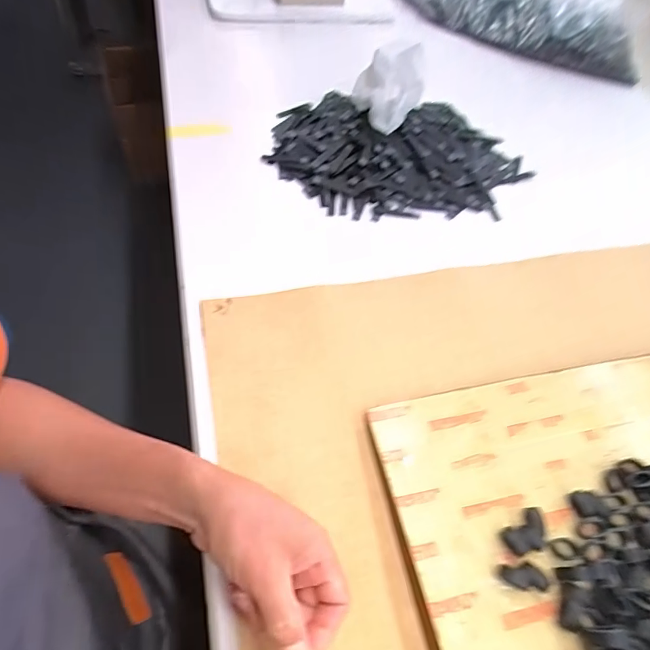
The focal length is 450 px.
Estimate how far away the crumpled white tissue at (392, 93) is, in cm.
57.1
